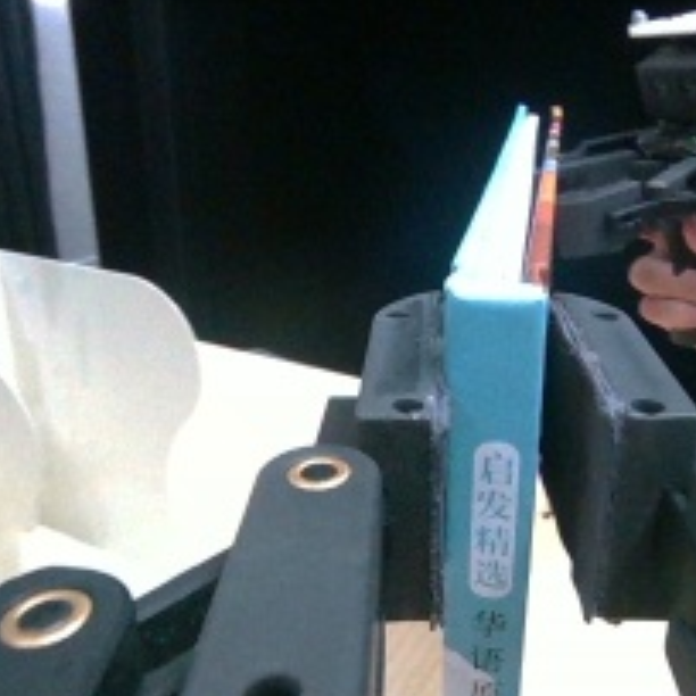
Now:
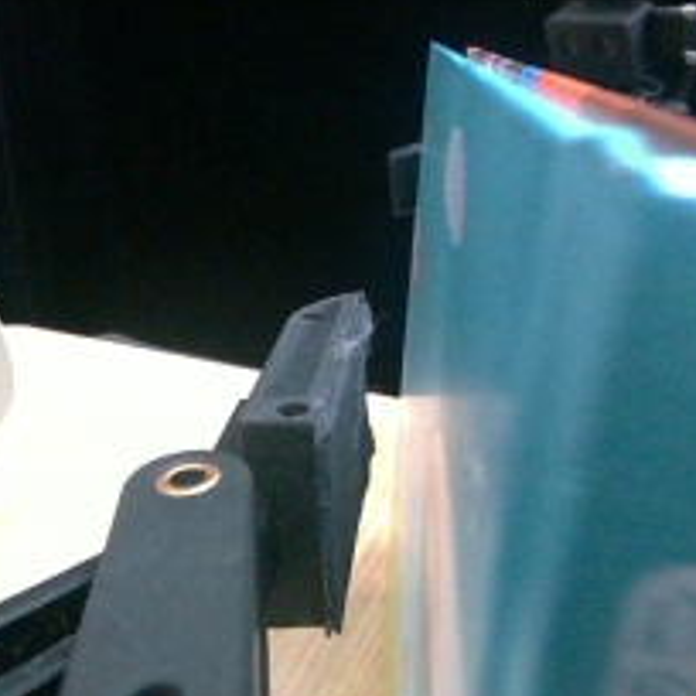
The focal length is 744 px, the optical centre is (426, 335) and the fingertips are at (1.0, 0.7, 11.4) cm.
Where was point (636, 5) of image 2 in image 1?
out of view
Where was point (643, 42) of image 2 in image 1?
out of view
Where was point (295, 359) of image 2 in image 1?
[393, 357]
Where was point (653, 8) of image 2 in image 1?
out of view
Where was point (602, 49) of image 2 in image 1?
[685, 89]
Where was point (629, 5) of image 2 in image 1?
out of view
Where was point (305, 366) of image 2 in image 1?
[405, 363]
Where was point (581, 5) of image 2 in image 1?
[669, 50]
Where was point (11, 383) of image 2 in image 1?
[198, 387]
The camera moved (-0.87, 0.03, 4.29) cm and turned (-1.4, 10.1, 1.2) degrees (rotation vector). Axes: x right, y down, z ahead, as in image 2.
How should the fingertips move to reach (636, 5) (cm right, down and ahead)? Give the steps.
Same point in image 1: out of view, so can't triangulate
Depth ≈ 30.7 cm
Right of the camera ≈ 8.7 cm
Down from the camera ≈ -13.8 cm
Offset = (right, down, depth) − fingertips = (8.7, -13.8, 30.7) − (1.0, 0.7, 11.4) = (7.7, -14.5, 19.3) cm
Between the fingers? no
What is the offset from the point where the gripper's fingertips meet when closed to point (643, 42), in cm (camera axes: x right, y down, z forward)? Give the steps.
Same point in image 1: out of view, so can't triangulate
Depth ≈ 31.3 cm
Right of the camera = (x − centre x) × depth ÷ focal length = (643 − 426) × 31.3 ÷ 744 = 9.1 cm
Down from the camera = (y − centre y) × depth ÷ focal length = (42 − 335) × 31.3 ÷ 744 = -12.3 cm
Offset = (right, down, depth) − fingertips = (9.1, -12.3, 31.3) − (1.0, 0.7, 11.4) = (8.1, -13.0, 19.9) cm
Between the fingers? no
